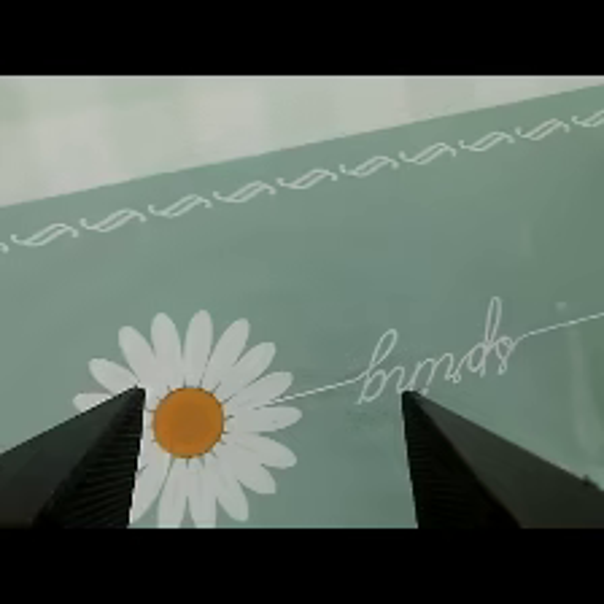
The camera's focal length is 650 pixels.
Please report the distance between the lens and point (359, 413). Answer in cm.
approximately 35.8 cm
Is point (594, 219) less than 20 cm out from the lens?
no
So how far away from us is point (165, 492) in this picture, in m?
approximately 0.341 m
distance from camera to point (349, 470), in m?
approximately 0.359 m
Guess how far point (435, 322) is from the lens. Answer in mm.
approximately 363 mm
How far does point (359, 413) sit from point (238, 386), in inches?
approximately 2.7 in
